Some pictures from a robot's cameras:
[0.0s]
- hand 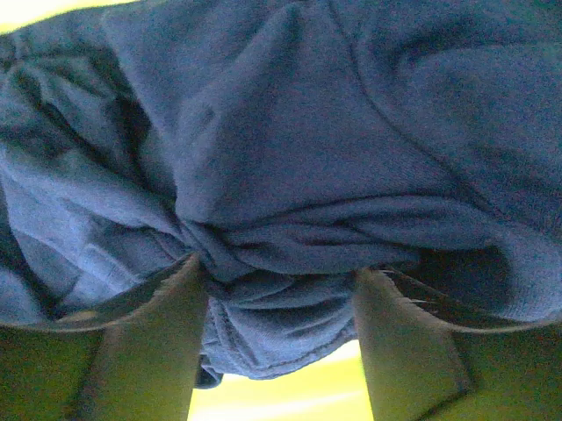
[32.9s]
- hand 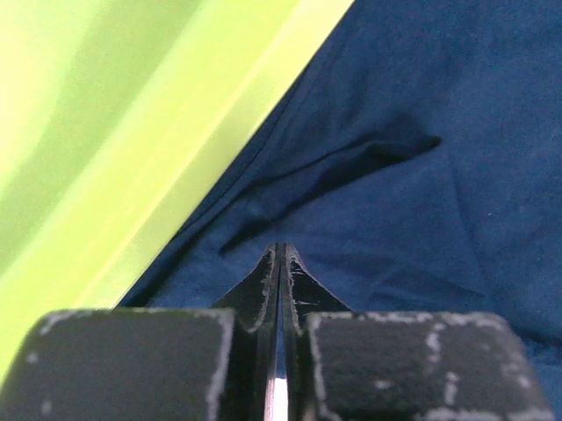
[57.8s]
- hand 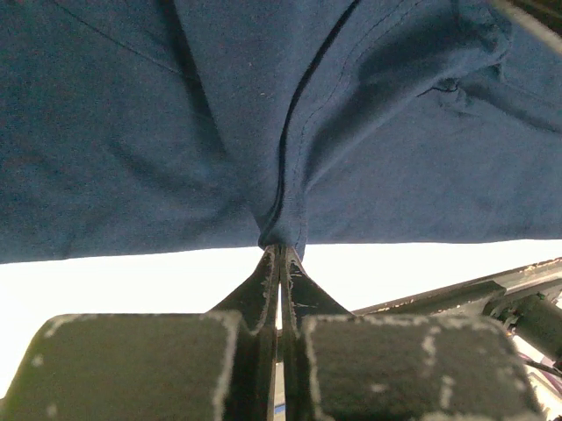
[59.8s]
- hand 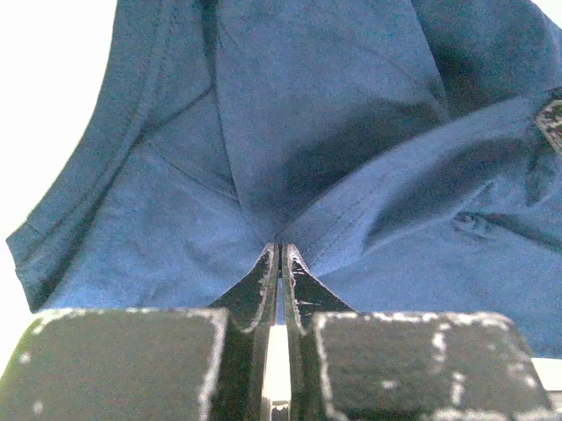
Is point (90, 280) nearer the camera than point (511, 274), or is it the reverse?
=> point (90, 280)
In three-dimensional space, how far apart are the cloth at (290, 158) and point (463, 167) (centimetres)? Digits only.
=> 9.3
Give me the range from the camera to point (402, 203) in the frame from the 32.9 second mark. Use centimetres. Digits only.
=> 17.8
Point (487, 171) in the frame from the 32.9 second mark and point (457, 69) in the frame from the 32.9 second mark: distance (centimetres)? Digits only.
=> 5.8
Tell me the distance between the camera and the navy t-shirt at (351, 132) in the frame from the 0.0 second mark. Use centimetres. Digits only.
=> 10.7
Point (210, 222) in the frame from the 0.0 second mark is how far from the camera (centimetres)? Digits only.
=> 11.4
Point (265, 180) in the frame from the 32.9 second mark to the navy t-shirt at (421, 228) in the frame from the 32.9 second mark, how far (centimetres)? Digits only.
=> 9.0
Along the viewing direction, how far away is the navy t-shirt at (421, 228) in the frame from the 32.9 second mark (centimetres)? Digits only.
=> 18.6
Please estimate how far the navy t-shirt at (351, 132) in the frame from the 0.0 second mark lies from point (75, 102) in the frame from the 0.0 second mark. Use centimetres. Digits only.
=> 10.4
